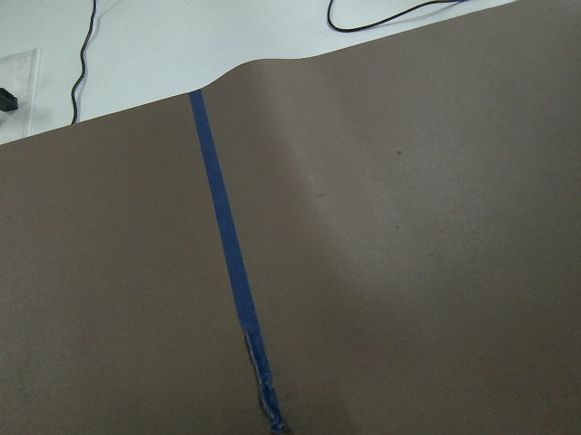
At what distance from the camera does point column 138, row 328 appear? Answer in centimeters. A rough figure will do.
24
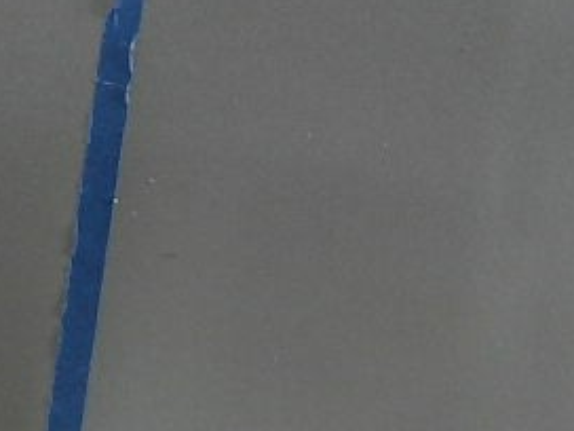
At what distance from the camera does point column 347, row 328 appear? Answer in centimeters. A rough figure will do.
29
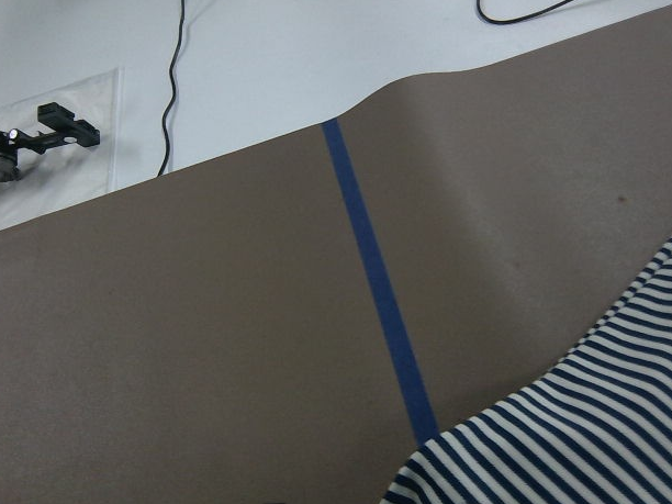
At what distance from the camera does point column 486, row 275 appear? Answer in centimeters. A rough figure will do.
24
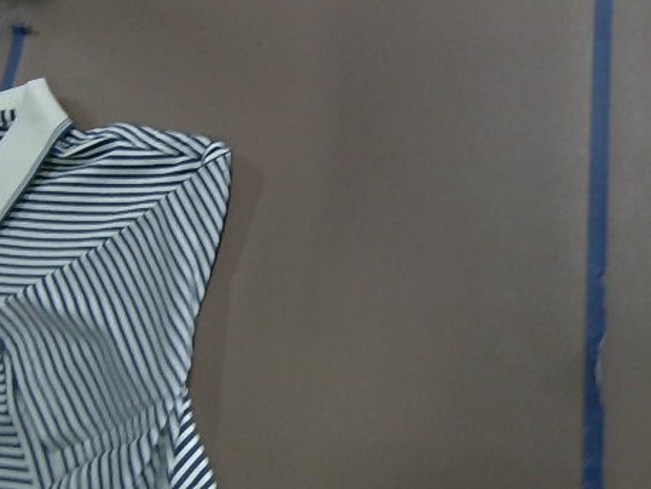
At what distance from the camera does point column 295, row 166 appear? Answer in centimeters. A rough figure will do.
41
